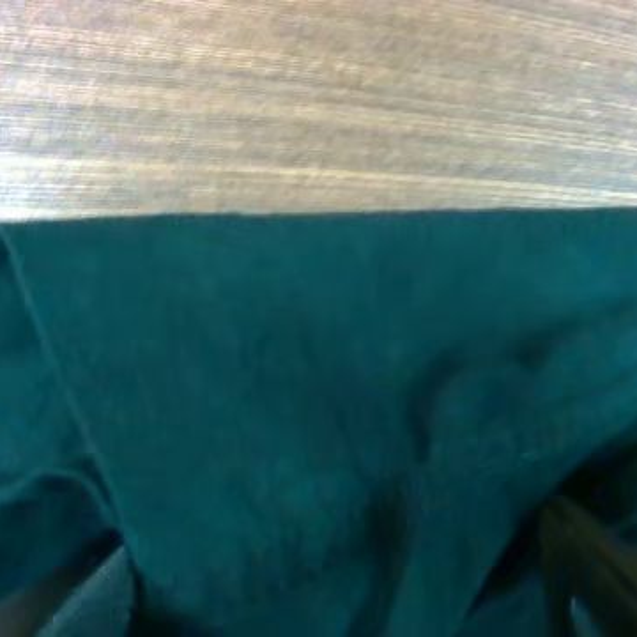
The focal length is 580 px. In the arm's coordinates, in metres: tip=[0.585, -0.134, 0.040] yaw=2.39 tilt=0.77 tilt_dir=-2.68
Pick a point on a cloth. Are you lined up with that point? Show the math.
Cloth: pixel (296, 399)
Spot straight below the gripper: (314, 509)
Gap right in the picture ≈ -0.004 m
Gap up in the picture ≈ 0.025 m
Picture right, in the arm's axes = (cos(yaw), sin(yaw)) = (cos(2.39), sin(2.39)) = (-0.731, 0.683)
Picture up, in the arm's axes = (-sin(yaw), cos(yaw)) = (-0.683, -0.731)
Move = gap right × picture right + gap up × picture up = -0.004 × (-0.731, 0.683) + 0.025 × (-0.683, -0.731) = (-0.014, -0.021) m
Goal = tip + move = (0.585, -0.134) + (-0.014, -0.021) = (0.571, -0.155) m
Length of the move = √((-0.014)² + (-0.021)²) = 0.025 m
Lined up (within 0.02 m)? 0.025 ≥ 0.02, so no
